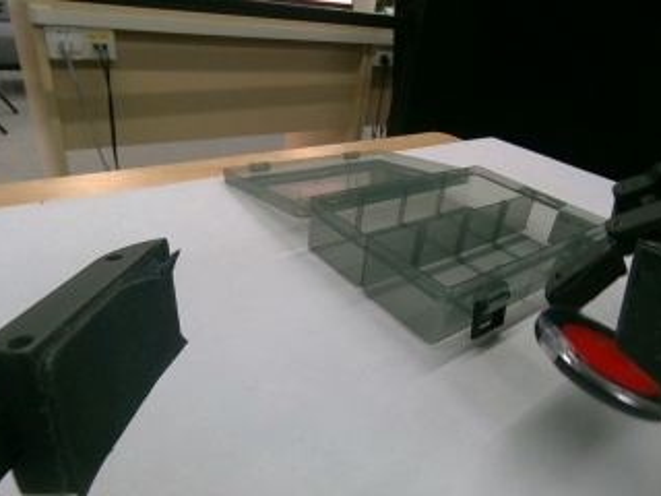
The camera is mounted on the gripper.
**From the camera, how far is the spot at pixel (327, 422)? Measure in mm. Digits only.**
204

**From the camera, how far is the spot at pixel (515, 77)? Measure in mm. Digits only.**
852

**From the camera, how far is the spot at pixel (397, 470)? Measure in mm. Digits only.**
186

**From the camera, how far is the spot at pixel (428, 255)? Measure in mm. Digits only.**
322

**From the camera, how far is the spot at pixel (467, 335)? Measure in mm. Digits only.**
265

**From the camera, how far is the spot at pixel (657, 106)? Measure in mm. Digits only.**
673

